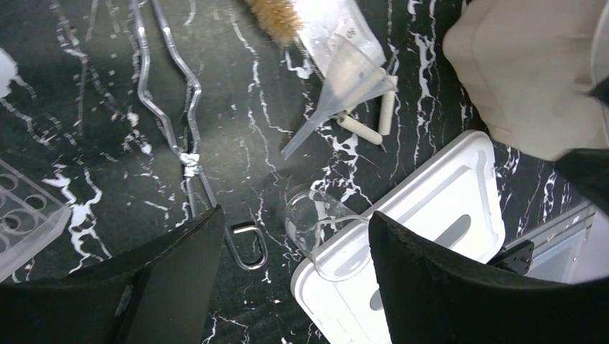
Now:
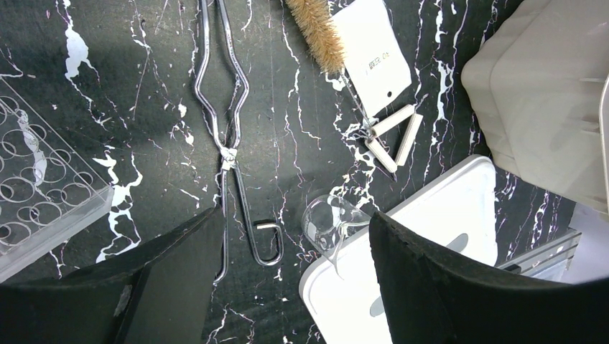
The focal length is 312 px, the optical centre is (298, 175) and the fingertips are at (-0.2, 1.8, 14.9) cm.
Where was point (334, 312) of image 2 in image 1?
[331, 310]
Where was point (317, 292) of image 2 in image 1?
[311, 291]
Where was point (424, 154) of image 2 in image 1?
[411, 136]
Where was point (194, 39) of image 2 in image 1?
[134, 41]
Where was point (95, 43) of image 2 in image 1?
[22, 57]
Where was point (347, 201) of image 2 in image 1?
[331, 196]
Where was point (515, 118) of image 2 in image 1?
[507, 88]
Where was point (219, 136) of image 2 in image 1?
[177, 142]
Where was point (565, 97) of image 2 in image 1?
[556, 59]
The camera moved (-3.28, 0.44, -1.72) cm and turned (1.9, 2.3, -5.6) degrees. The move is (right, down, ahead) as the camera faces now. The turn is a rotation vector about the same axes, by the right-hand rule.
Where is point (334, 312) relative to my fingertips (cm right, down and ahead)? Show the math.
Same point in image 1: (331, 310)
Lens distortion: small
Corrected for the turn = (331, 310) rotated by (-1.9, -2.3, 5.6) degrees = (305, 324)
Disparity in x = 305 - 334 = -29 px
Pixels from centre = 305 - 298 = 7 px
Depth = (focal length × move right - pixels from centre × move ahead) / disparity = (312 × (-3.28) - 7 × (-1.72)) / (-29) = (-1023.36 - (-12.04)) / (-29) = -1011.32 / (-29) = 34.9 cm
Right of the camera ≈ 4.0 cm
Down from the camera ≈ 15.5 cm
Offset = (right, down, depth) - fingertips = (4.0, 15.5, 34.9) - (-0.2, 1.8, 14.9) = (4.2, 13.7, 20.0) cm
Is that point where the fingertips would close? no
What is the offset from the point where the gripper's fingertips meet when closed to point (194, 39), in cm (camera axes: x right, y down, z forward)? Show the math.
Same point in image 1: (134, 41)
Lens distortion: small
Corrected for the turn = (134, 41) rotated by (-1.9, -2.3, 5.6) degrees = (134, 34)
Disparity in x = 134 - 194 = -60 px
Pixels from centre = 134 - 298 = -164 px
Depth = (focal length × move right - pixels from centre × move ahead) / disparity = (312 × (-3.28) - (-164) × (-1.72)) / (-60) = (-1023.36 - 282.08) / (-60) = -1305.44 / (-60) = 21.8 cm
Right of the camera = (x - centre x) × depth / focal length = (194 - 298) × 21.8 / 312 = -7.3 cm
Down from the camera = (y - centre y) × depth / focal length = (39 - 175) × 21.8 / 312 = -9.5 cm
Offset = (right, down, depth) - fingertips = (-7.3, -9.5, 21.8) - (-0.2, 1.8, 14.9) = (-7.1, -11.3, 6.9) cm
Is that point where the fingertips would close? no
